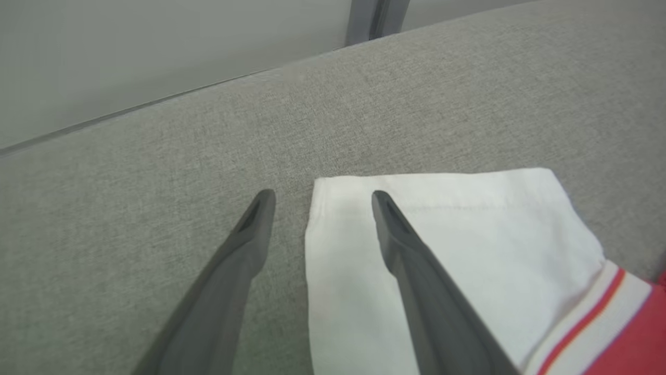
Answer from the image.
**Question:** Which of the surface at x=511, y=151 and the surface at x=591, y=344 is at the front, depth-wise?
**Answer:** surface at x=591, y=344

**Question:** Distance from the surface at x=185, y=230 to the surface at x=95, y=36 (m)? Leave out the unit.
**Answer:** 0.383

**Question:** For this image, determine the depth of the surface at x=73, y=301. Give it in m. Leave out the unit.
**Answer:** 0.109

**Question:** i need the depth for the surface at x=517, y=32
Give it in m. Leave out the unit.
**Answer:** 0.167

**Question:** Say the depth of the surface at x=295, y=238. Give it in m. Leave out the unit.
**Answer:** 0.116

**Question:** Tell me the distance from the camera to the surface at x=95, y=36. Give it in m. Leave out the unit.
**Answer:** 0.321

